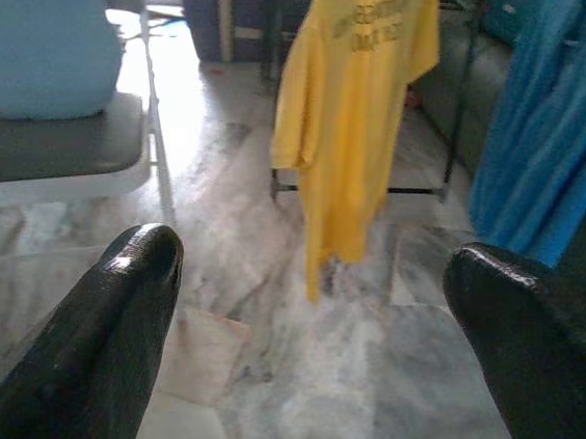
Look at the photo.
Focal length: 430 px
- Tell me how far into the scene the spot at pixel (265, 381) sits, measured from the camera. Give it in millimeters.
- 850 millimetres
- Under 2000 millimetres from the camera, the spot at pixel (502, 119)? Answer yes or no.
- yes
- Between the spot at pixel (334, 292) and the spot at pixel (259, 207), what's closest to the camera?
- the spot at pixel (334, 292)
